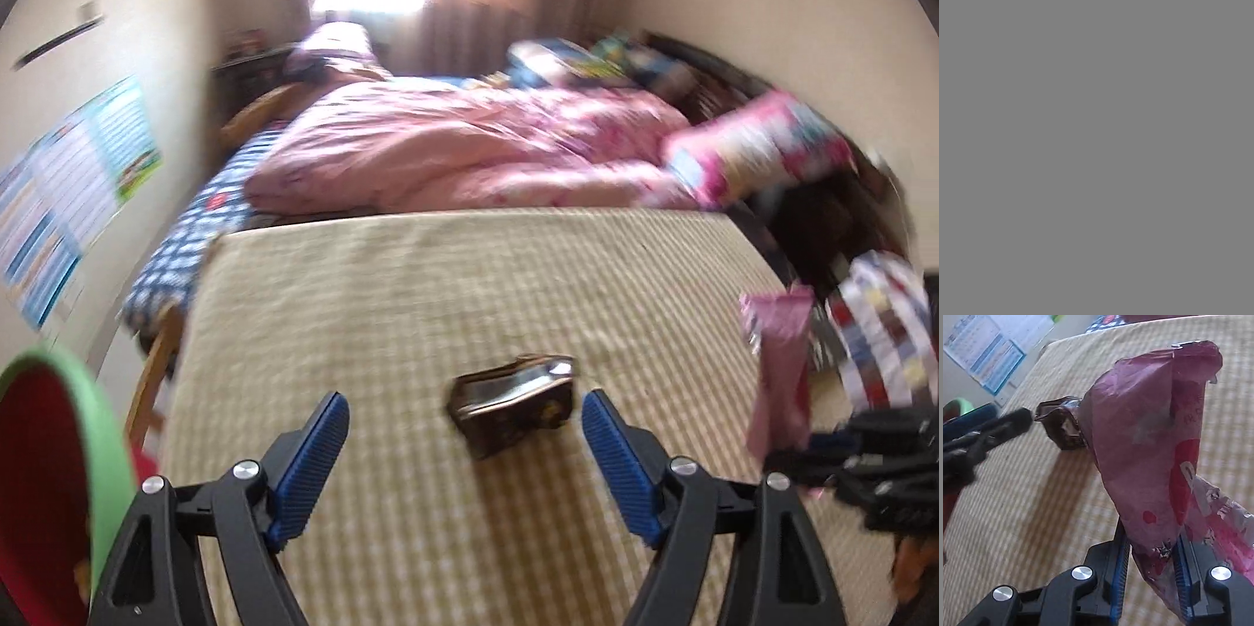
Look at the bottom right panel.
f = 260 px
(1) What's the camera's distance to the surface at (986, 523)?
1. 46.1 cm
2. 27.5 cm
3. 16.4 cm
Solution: 2
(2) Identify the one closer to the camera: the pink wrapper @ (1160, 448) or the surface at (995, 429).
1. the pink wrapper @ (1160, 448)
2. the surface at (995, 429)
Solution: 1
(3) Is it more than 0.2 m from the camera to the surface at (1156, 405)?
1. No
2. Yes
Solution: 1
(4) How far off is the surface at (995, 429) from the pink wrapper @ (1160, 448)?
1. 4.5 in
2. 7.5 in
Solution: 1
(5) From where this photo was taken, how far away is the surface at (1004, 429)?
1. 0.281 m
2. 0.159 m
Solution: 2
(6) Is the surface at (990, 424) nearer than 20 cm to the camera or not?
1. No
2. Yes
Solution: 2
